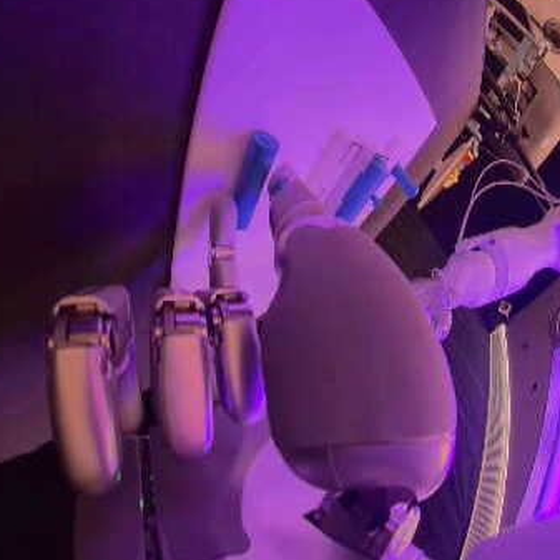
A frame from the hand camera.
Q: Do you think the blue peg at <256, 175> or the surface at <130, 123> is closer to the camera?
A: surface at <130, 123>
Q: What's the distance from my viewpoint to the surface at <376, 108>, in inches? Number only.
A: 6.1
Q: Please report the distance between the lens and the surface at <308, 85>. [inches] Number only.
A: 4.0
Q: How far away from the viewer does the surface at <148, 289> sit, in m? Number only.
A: 0.145
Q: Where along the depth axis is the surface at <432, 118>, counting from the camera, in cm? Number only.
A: 26.2
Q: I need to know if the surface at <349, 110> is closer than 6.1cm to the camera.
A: Nope
